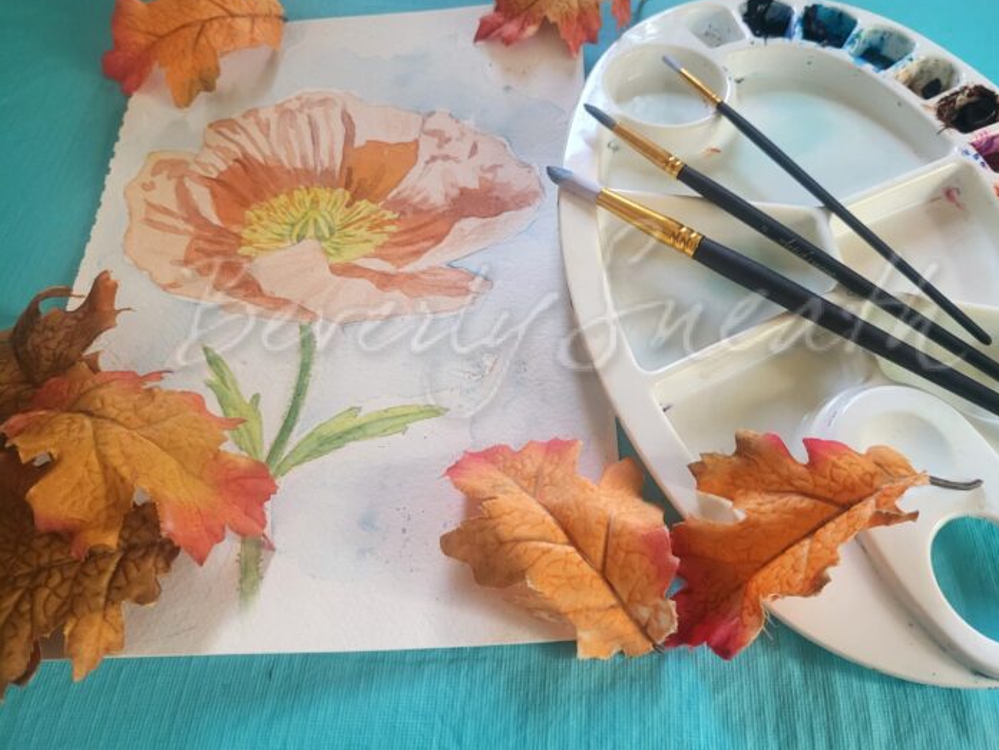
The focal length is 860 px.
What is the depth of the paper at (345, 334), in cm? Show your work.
Endpoints: (349, 15), (349, 649)
Actual size: about 26.7 cm
Size in the image = 649 - 15 = 634 px
Depth = focal length * actual size / size in the image = 860 * 26.7 / 634 = 36.2 cm
